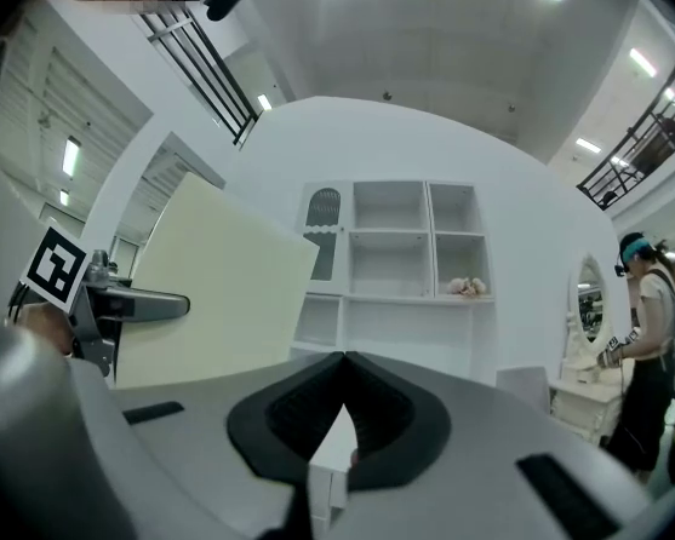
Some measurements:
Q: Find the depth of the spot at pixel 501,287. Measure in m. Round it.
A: 0.86
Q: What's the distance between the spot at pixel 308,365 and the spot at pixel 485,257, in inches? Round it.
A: 37
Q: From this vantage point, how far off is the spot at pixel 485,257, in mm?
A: 716
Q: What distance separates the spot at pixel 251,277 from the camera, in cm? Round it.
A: 23
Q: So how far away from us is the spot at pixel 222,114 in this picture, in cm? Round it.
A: 161
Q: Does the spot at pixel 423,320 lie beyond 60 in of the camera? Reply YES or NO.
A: NO.
